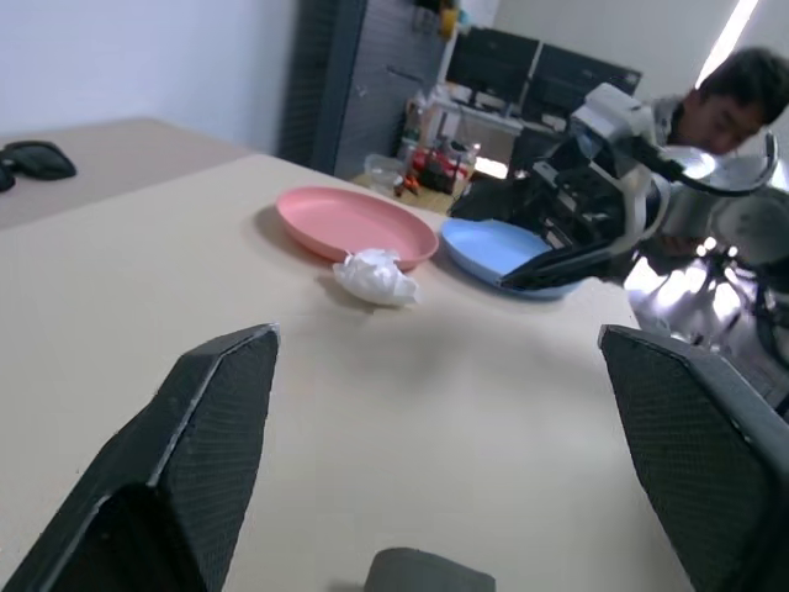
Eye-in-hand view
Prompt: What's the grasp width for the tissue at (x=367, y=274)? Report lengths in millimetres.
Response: The breadth of the tissue at (x=367, y=274) is about 66 millimetres.

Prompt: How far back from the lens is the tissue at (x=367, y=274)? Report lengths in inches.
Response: The depth of the tissue at (x=367, y=274) is 17.1 inches.

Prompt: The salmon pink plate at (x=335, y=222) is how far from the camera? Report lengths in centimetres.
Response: From the lens, the salmon pink plate at (x=335, y=222) is about 59.0 centimetres away.

